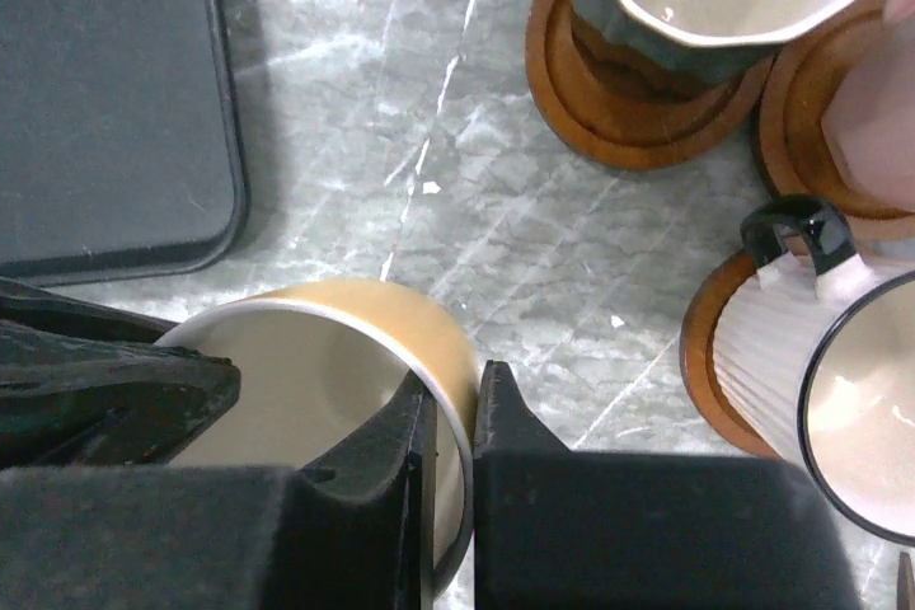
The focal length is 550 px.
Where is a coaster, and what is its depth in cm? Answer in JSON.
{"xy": [641, 120], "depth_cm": 24.9}
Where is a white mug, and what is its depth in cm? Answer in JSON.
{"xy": [839, 367], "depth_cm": 24.2}
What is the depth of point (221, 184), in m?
0.278
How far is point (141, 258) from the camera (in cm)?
27.4
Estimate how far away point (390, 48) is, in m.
0.263
